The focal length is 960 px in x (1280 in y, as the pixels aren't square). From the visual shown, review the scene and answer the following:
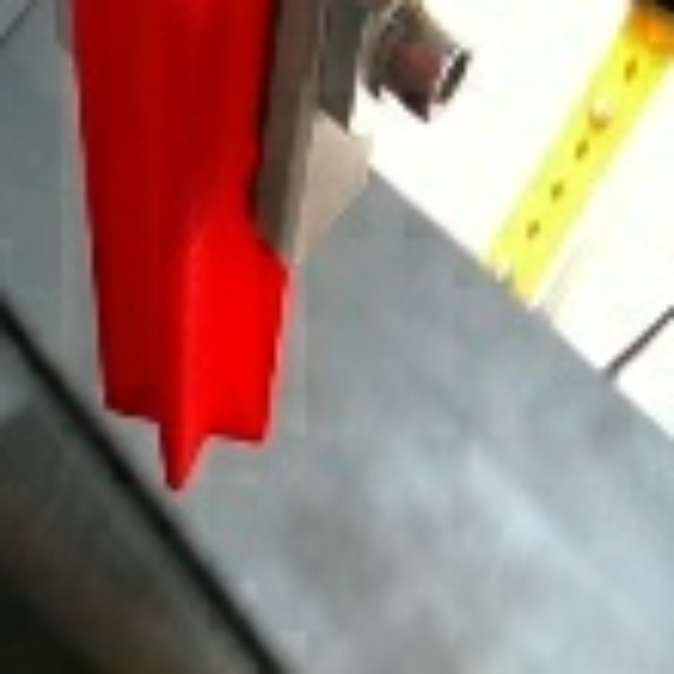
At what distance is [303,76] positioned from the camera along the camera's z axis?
0.114 m

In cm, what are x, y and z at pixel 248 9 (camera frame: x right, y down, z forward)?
(-1.1, -3.0, 11.8)

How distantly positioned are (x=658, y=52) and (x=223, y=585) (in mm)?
321

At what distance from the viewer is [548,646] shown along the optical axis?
36.5 centimetres

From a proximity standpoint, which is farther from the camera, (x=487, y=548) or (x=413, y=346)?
(x=413, y=346)

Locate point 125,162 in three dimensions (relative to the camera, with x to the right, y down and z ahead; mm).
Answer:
(-29, -18, 128)

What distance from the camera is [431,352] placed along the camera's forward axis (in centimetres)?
43.6

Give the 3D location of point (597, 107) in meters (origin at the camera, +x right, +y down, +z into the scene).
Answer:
(0.133, -0.091, 0.535)

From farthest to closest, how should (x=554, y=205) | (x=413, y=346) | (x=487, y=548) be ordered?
(x=554, y=205) → (x=413, y=346) → (x=487, y=548)

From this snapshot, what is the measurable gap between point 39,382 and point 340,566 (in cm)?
13.6

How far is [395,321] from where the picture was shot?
441 millimetres

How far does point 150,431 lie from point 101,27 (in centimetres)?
26.7

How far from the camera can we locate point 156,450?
1.215 ft

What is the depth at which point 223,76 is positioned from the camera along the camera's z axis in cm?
12.0

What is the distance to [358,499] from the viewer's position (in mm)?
382

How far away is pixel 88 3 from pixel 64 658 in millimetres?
61

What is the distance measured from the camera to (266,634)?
34.1 cm

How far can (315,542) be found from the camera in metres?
0.367

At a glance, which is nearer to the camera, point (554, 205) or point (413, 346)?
point (413, 346)

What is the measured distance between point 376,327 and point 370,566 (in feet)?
0.320

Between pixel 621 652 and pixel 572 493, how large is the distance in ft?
0.177

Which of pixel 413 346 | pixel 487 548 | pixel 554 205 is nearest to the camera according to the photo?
pixel 487 548
